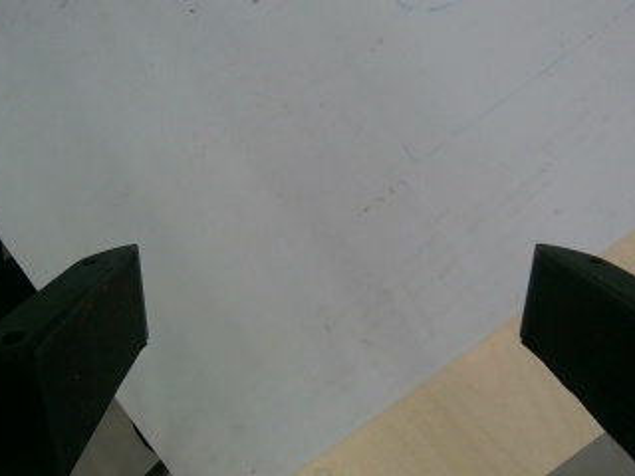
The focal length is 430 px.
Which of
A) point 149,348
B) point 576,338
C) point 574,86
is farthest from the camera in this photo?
point 574,86

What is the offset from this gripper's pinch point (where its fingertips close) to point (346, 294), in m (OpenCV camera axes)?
(0.016, 0.031, 0.172)

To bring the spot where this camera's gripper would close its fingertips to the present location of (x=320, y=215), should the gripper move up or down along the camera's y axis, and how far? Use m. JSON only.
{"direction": "up", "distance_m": 0.021}

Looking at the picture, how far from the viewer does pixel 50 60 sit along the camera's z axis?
0.877ft

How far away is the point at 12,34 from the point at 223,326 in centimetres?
23.2

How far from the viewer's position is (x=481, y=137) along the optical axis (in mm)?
291

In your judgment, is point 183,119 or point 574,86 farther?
point 574,86

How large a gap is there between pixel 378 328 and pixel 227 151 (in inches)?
5.98

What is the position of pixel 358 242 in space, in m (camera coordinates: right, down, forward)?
(0.026, 0.003, 0.285)

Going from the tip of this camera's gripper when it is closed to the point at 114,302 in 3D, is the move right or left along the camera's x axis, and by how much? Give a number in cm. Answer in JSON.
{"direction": "left", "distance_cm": 4.1}

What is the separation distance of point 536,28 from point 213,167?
0.234 m

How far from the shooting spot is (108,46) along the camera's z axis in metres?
0.270

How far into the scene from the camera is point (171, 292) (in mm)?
275

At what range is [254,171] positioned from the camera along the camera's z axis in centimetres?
27.9

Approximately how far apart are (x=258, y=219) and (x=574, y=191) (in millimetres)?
212

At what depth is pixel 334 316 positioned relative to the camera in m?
0.284

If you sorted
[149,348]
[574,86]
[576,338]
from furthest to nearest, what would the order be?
[574,86]
[149,348]
[576,338]

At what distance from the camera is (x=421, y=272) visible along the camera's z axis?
28.9 cm

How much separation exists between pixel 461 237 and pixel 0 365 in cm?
27.4

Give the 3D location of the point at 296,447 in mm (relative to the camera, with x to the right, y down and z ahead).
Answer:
(-14, 138, 283)

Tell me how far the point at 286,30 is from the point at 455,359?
244 millimetres

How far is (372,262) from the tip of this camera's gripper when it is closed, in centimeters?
17.7

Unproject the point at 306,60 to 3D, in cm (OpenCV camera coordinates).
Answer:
(-0.7, -11.6, 28.1)

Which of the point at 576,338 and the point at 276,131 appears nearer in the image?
the point at 576,338

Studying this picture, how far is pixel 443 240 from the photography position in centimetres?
29.0

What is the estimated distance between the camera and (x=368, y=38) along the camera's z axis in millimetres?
284

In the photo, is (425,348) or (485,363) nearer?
(425,348)
